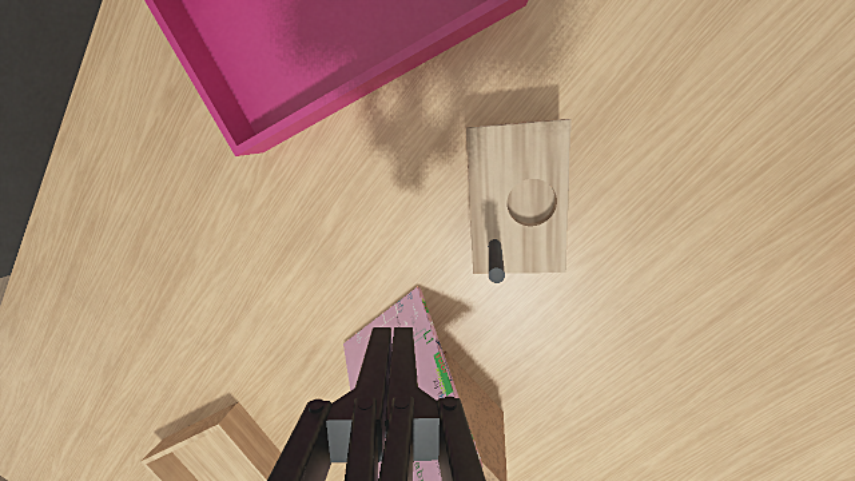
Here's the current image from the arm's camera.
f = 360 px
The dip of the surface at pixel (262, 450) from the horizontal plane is 90 degrees.
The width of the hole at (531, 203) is 2.8cm.
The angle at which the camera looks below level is 70 degrees.
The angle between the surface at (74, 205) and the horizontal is 0 degrees.
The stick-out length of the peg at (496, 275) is 4.6cm.
